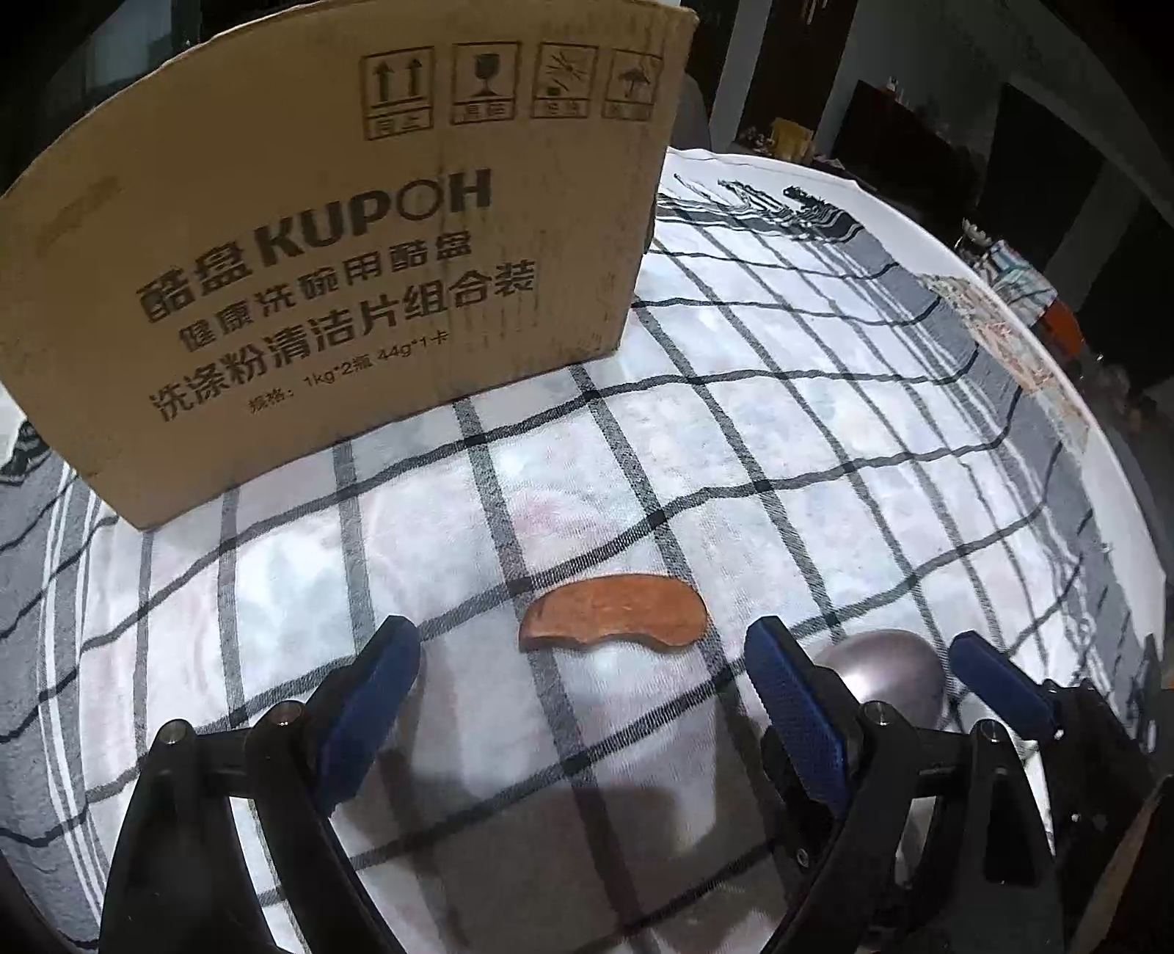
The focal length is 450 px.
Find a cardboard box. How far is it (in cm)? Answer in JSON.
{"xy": [331, 257], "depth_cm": 9.4}
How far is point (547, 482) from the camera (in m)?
0.16
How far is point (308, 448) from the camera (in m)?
0.15
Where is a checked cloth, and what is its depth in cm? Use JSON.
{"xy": [808, 456], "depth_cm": 17.9}
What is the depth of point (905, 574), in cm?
15.4
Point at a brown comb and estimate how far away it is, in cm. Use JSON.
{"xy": [615, 611], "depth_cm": 12.6}
